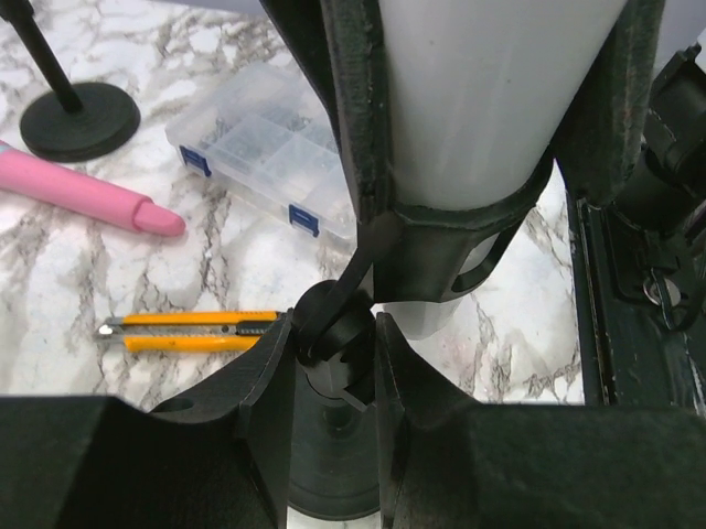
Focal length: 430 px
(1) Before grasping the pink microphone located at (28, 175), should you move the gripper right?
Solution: no
